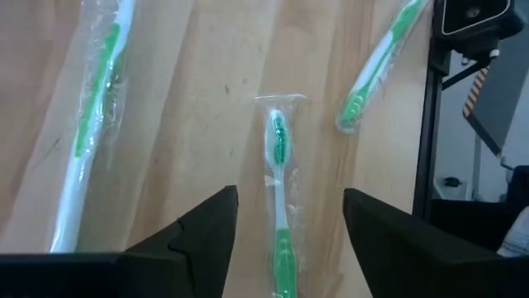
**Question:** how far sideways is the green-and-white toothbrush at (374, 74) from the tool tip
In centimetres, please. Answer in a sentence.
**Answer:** Taken left-right from the claw, the green-and-white toothbrush at (374, 74) is located 6.6 centimetres right.

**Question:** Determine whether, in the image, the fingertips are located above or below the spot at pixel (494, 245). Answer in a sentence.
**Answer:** The fingertips appear above the spot at pixel (494, 245) in the image.

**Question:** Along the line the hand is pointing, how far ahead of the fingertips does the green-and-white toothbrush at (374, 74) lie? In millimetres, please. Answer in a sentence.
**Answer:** The gripper's remaining advance to be level with the green-and-white toothbrush at (374, 74) is 103 millimetres.

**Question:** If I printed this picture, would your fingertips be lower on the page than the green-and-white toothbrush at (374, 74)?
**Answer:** Yes.

